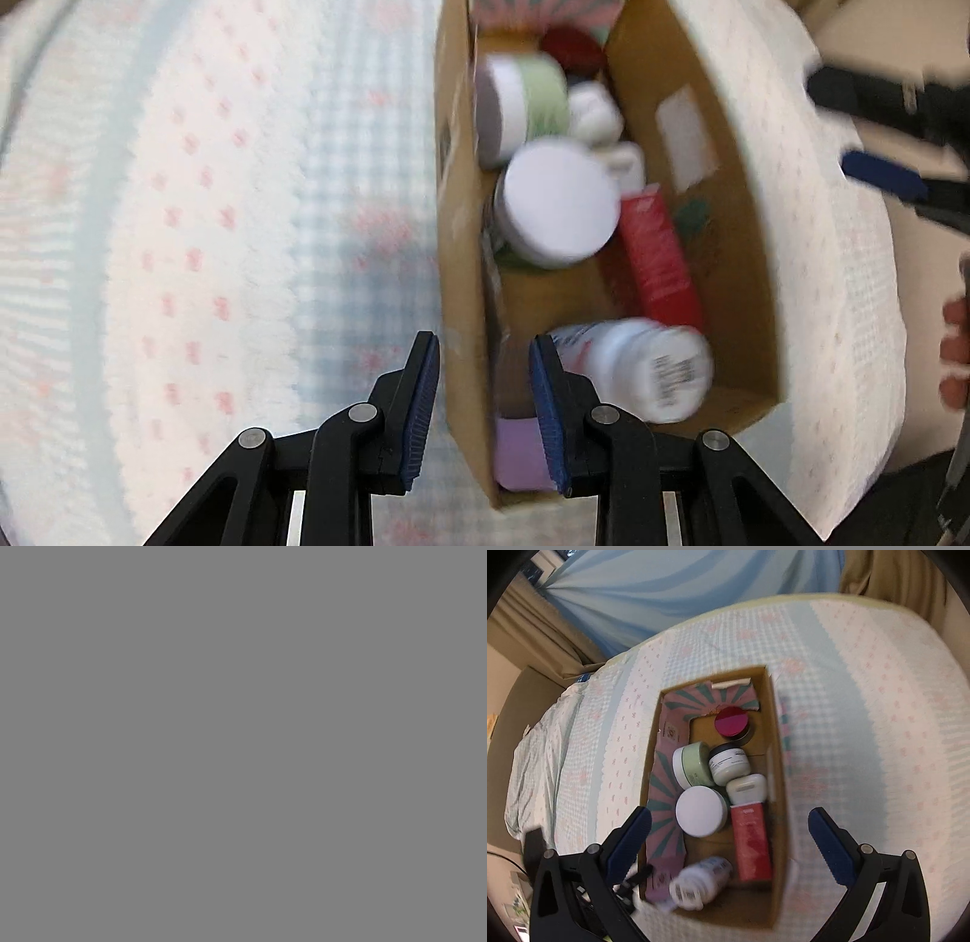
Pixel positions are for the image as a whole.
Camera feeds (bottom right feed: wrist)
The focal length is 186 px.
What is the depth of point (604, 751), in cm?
42.1
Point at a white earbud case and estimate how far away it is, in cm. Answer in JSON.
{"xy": [748, 788], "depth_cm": 24.3}
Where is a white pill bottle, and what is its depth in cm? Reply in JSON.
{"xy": [698, 882], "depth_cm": 15.9}
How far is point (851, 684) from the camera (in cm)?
25.7
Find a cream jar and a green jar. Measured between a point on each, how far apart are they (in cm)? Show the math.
Cream jar: pixel (729, 766), depth ≈ 23.8 cm
Green jar: pixel (692, 764), depth ≈ 24.1 cm
Gap in the image plane ≈ 4.8 cm
Depth gap = 24.1 - 23.8 = 0.3 cm
Straight-line distance = √(gap in the image plane² + depth gap²) = √(4.8² + 0.3²) = 4.8 cm
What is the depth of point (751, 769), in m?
0.274
